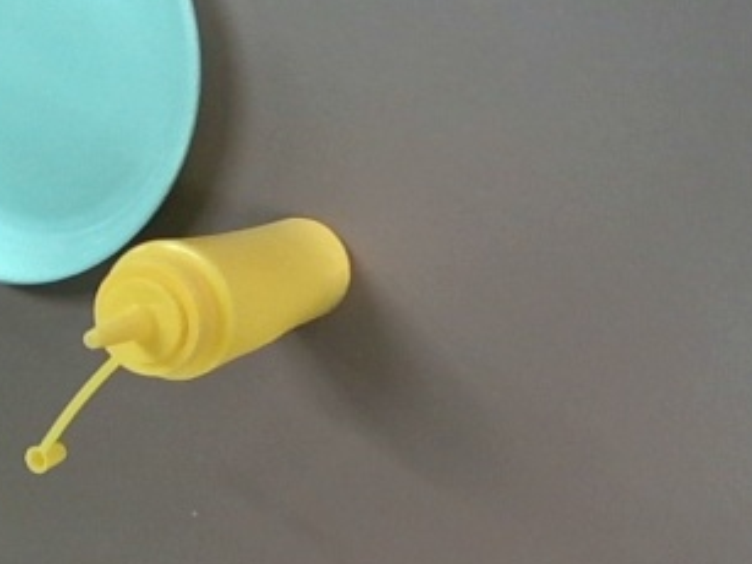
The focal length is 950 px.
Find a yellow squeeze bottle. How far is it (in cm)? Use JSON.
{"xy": [184, 307], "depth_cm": 29.9}
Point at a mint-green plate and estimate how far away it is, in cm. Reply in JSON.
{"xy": [15, 33], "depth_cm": 45.7}
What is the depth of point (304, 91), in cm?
42.8
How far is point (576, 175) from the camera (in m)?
0.403
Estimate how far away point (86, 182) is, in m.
0.460
